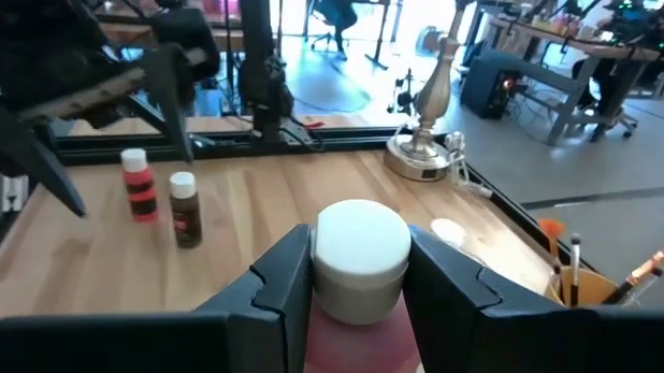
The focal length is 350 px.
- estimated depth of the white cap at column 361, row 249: 9 centimetres
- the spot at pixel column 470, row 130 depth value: 304 centimetres
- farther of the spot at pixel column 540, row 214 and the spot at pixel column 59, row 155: The spot at pixel column 540, row 214
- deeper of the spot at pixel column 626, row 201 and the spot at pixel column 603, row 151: The spot at pixel column 603, row 151
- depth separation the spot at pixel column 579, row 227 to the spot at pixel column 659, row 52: 77 centimetres
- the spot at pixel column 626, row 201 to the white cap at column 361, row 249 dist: 297 centimetres
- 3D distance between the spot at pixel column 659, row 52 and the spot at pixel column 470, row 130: 156 centimetres
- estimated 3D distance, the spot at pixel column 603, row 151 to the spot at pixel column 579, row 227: 145 centimetres
